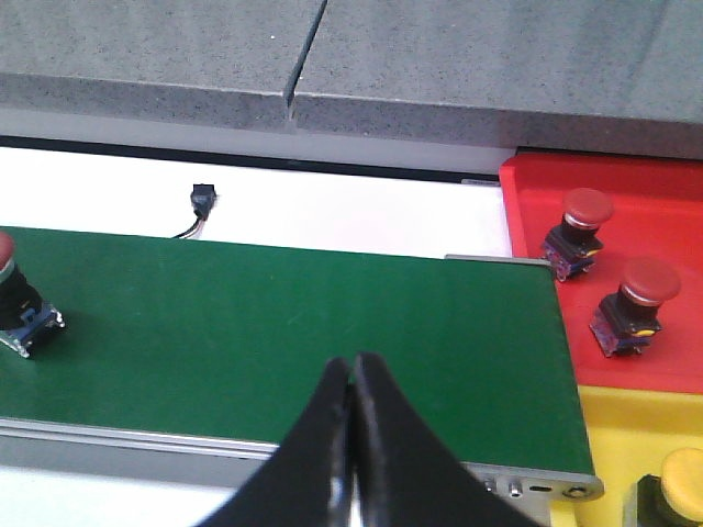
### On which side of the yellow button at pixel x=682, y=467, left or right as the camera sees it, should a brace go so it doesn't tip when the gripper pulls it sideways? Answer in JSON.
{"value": "left"}

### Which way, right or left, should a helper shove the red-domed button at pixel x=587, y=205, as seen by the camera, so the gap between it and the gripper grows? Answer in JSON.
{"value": "right"}

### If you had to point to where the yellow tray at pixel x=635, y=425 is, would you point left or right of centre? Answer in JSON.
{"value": "right"}

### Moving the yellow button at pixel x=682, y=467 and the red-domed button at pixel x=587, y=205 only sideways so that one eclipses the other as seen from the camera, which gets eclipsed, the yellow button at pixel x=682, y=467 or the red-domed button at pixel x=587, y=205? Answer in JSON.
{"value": "the red-domed button"}

